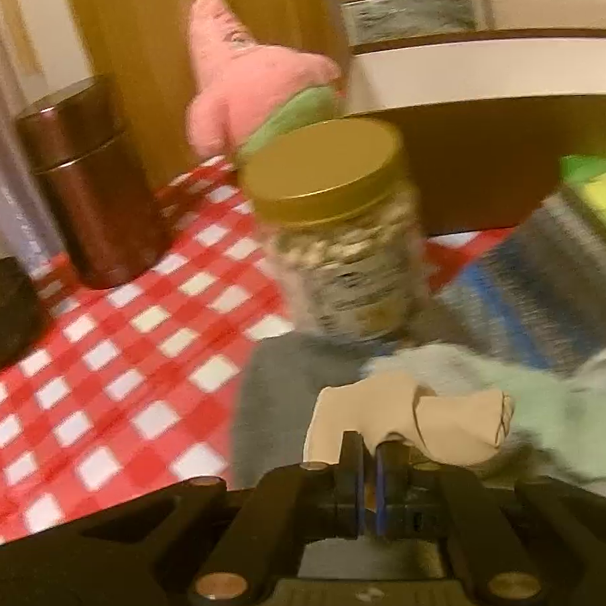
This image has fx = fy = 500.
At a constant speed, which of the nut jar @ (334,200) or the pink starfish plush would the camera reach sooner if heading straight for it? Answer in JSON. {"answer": "the nut jar"}
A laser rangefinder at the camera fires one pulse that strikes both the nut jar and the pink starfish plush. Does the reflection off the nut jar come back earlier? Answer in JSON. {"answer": "yes"}
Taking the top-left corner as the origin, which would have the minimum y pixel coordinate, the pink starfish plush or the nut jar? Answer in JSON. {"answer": "the pink starfish plush"}
